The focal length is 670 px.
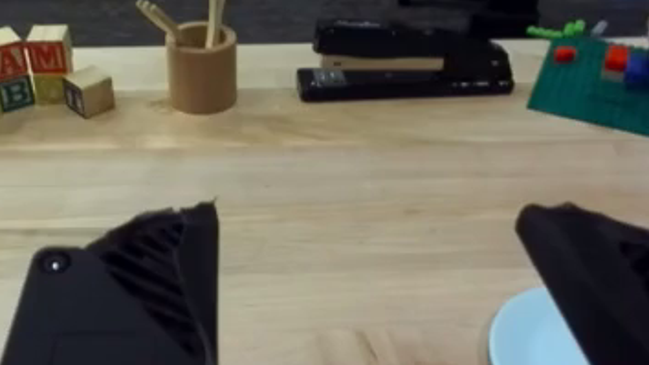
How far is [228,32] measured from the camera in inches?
21.58

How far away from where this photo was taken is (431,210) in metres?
0.476

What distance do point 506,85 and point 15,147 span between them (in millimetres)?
415

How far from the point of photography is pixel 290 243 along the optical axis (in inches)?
17.16

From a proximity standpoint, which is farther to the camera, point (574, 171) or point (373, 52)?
point (373, 52)

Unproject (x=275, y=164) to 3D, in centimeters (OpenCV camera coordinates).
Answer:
(-3.7, -1.4, 50.3)

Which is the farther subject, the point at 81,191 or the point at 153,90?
the point at 153,90

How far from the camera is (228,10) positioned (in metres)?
2.862

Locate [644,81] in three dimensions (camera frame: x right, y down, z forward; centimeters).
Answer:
(26.7, -8.6, 61.4)

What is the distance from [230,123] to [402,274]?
0.662ft

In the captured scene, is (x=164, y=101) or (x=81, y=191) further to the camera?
(x=164, y=101)

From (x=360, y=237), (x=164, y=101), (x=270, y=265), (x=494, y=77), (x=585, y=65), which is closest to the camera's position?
(x=270, y=265)

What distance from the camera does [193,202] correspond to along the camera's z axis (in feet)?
1.506

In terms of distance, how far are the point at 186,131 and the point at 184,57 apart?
0.193ft

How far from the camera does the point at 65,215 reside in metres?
0.437

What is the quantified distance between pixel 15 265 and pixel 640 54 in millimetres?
534

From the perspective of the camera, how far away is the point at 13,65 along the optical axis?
0.516 m

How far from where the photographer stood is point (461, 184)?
502 millimetres

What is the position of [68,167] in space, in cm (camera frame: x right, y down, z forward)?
(-19.1, -1.1, 47.8)

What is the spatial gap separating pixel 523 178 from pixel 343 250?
0.158m

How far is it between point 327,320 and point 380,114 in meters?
0.234

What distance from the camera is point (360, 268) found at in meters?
0.423

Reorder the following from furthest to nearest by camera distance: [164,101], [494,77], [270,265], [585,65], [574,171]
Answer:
[585,65] → [494,77] → [164,101] → [574,171] → [270,265]
